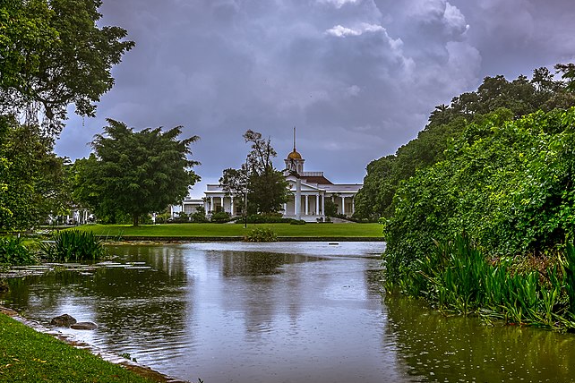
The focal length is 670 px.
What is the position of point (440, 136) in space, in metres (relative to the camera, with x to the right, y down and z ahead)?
(10.48, -3.78, 45.75)

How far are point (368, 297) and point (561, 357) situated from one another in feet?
22.8

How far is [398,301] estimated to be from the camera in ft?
48.4

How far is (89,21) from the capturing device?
2192 centimetres

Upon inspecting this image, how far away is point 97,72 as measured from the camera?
75.9 feet

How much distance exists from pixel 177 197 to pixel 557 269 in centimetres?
5417

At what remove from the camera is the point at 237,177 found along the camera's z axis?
73.4 m

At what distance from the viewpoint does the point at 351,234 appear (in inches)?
2211

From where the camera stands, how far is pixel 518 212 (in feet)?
40.5

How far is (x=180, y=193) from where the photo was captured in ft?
209

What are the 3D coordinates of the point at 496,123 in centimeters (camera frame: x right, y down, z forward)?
(713, -231, 2272)

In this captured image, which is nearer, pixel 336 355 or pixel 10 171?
pixel 336 355

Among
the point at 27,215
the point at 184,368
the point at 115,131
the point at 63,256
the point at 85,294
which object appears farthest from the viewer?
the point at 115,131

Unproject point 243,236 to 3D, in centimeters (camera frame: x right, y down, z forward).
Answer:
(-339, 345, 5111)

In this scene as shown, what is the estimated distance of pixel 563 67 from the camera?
9.41m

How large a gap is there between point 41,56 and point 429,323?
581 inches

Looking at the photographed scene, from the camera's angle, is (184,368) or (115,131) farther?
(115,131)

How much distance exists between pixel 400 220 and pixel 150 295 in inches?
251

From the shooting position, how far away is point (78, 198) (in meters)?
70.2

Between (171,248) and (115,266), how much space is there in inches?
595

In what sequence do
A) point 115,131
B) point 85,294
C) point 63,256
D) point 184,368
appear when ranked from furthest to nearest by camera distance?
point 115,131, point 63,256, point 85,294, point 184,368

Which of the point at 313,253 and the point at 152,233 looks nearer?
the point at 313,253

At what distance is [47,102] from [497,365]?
66.0ft
